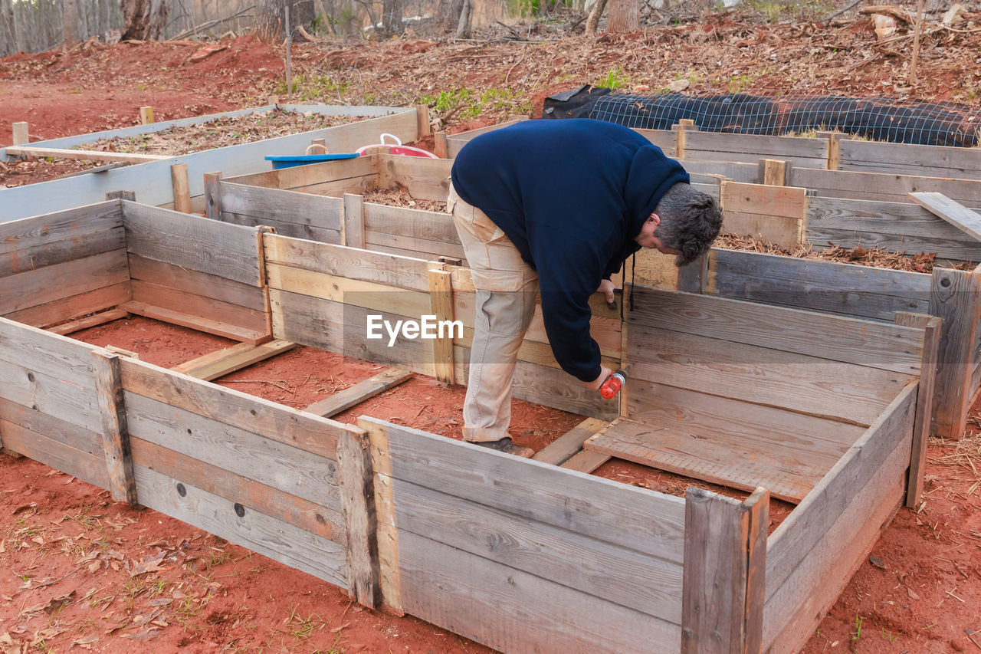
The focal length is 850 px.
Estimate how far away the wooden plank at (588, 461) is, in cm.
442.6
